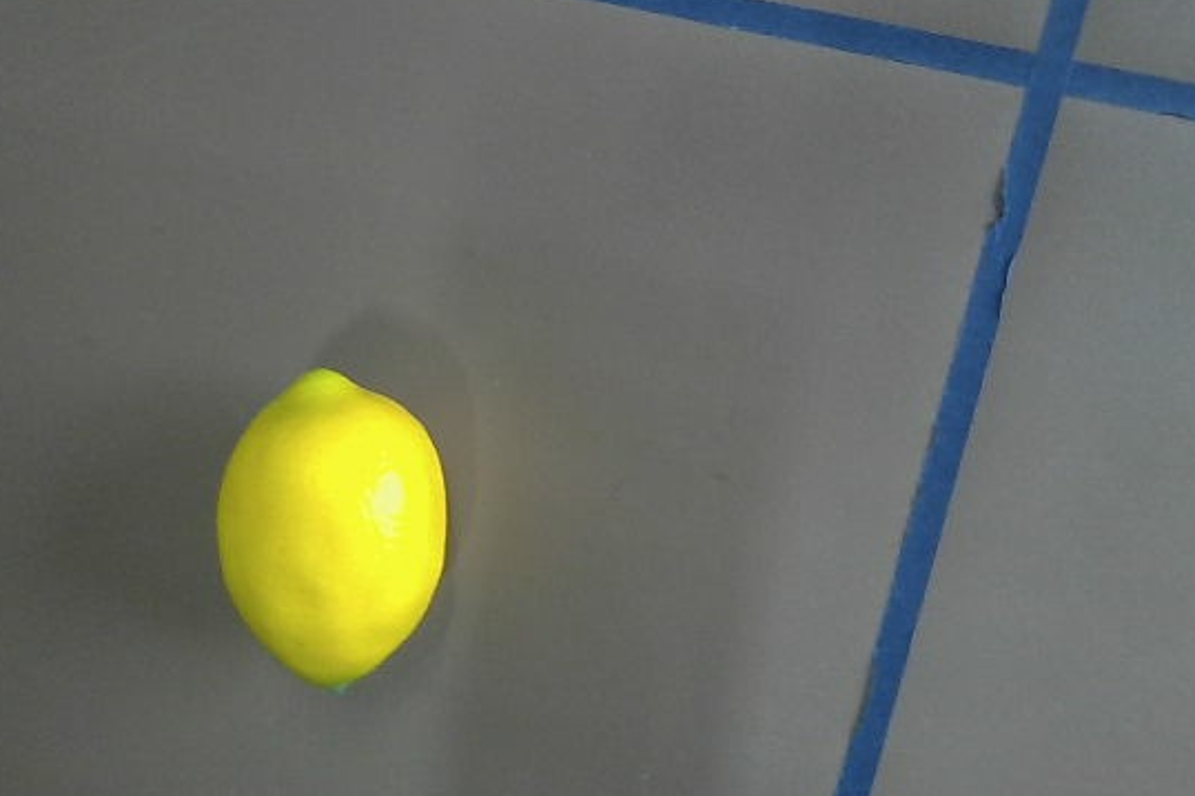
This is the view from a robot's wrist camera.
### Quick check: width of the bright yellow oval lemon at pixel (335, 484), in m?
It measures about 0.072 m.

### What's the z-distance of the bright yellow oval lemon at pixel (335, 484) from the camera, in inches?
That's 11.1 in.

